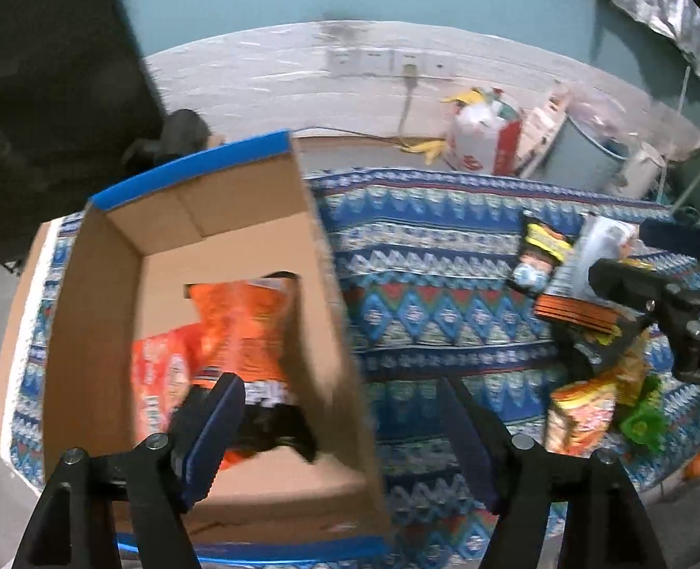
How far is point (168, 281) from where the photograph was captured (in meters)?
0.315

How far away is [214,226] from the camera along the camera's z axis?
0.327 meters

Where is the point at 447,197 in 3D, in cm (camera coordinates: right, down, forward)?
(11.2, -9.9, 34.2)

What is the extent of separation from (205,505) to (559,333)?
1.213 feet

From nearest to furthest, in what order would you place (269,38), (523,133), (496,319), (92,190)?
(496,319) < (92,190) < (269,38) < (523,133)

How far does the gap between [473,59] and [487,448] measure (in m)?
0.925

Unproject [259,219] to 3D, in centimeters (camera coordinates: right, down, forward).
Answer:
(-9.9, -7.2, 33.5)

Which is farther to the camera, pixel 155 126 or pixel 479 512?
pixel 155 126

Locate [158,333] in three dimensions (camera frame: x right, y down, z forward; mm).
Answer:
(-198, 50, 284)

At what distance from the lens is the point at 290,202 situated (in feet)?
1.071

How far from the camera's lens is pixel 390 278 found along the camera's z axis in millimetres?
287

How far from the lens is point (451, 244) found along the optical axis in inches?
12.74

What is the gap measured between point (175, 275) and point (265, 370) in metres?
0.208

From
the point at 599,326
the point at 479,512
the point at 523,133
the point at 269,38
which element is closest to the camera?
the point at 479,512

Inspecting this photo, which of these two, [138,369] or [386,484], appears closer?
[386,484]

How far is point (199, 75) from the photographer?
26.55 inches

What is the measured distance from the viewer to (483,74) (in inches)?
27.33

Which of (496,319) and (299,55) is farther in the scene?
(299,55)

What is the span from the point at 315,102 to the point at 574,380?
889 millimetres

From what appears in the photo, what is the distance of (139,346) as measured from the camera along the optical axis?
0.255 m

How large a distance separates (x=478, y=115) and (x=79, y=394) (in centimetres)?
85.7

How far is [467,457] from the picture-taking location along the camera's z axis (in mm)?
77

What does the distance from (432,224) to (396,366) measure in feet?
0.522
